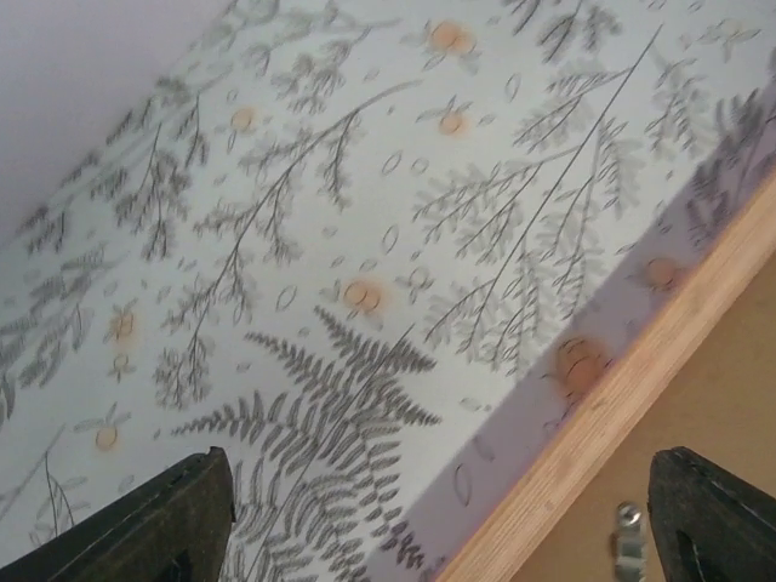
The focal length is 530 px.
[request] Relative to where the hand is now, is the small metal turn clip located at (631, 557) left or right? Reply in plain English.
[reply] Confirmed: right.
[request] How deep is the small metal turn clip located at (631, 557) relative to the fingertips, in the gripper's pointing direction (centimeters)? Reply in plain English.
[reply] Estimated 3.9 cm.
